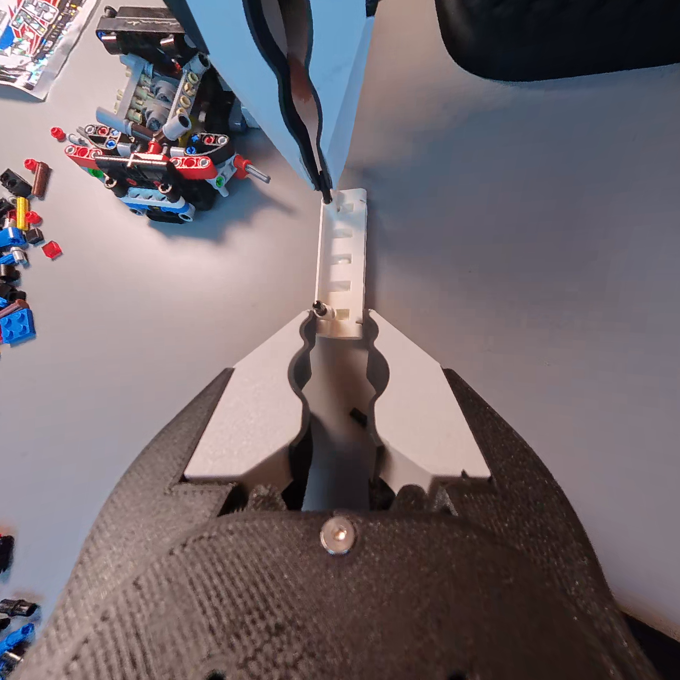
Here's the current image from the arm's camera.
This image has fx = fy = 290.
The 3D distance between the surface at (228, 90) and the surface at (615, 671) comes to 11 inches.
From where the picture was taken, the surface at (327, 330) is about 6 inches away.
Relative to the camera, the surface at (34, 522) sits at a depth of 6 inches.
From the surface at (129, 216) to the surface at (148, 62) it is 3 inches.
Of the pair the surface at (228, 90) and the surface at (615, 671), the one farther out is the surface at (228, 90).
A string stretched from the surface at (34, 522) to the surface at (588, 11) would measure 16 inches.
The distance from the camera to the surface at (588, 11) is 6 inches.
